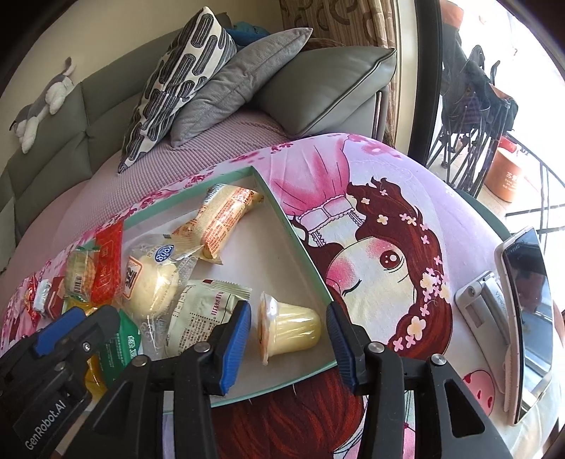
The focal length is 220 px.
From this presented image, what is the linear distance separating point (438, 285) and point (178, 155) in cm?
46.6

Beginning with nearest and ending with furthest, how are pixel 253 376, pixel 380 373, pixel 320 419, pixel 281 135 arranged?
pixel 380 373, pixel 320 419, pixel 253 376, pixel 281 135

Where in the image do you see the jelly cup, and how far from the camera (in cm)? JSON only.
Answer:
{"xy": [288, 327], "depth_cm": 11.8}

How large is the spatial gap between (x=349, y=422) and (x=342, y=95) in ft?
1.518

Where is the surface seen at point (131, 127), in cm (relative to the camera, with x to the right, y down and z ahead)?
(-36.1, -28.3, 34.9)

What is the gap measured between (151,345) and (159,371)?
0.089m

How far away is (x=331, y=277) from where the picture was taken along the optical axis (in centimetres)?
17.2

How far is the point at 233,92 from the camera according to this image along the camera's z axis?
14.42 inches

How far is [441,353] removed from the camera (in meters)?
0.118

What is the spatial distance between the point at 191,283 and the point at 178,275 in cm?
1.9

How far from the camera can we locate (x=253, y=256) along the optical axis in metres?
0.194

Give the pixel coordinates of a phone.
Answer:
(528, 317)

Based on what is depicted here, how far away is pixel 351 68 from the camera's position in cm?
29.6

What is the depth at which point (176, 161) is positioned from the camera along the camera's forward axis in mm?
360

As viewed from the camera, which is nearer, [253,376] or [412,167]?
[253,376]

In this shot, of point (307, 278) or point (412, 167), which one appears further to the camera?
point (412, 167)

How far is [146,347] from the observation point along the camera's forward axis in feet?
0.432

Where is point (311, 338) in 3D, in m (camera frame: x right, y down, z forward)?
(0.015, 0.055, 0.125)

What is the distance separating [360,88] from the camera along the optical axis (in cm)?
31.8
